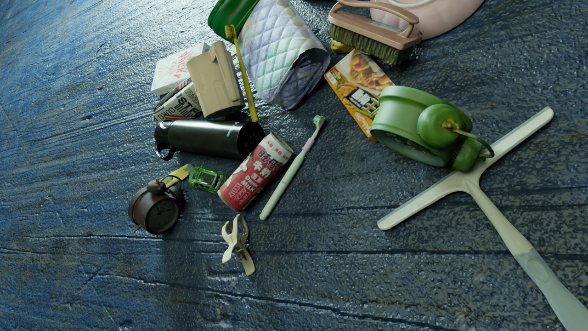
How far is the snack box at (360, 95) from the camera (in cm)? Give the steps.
Edge pixels: (326, 72), (377, 142)
Real size across the line of sight ≈ 13.0 cm
Apparent size = √((377 − 326)² + (142 − 72)²) = 87 px
Focal length ≈ 420 px
Distance from the camera = focal length × real size / apparent size = 420 × 13.0 / 87 = 62.8 cm
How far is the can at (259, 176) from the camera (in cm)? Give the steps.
Edge pixels: (283, 140), (226, 205)
Real size across the line of sight ≈ 14.0 cm
Apparent size = √((283 − 226)² + (205 − 140)²) = 86 px
Distance from the camera = focal length × real size / apparent size = 420 × 14.0 / 86 = 68.4 cm
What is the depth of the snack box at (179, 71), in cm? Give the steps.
Edge pixels: (150, 89), (210, 47)
Real size across the line of sight ≈ 16.3 cm
Apparent size = √((210 − 150)² + (89 − 47)²) = 73 px
Distance from the camera = focal length × real size / apparent size = 420 × 16.3 / 73 = 93.8 cm
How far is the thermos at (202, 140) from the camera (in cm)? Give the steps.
Edge pixels: (154, 138), (264, 137)
Real size across the line of sight ≈ 20.2 cm
Apparent size = √((264 − 154)² + (138 − 137)²) = 110 px
Distance from the camera = focal length × real size / apparent size = 420 × 20.2 / 110 = 77.1 cm
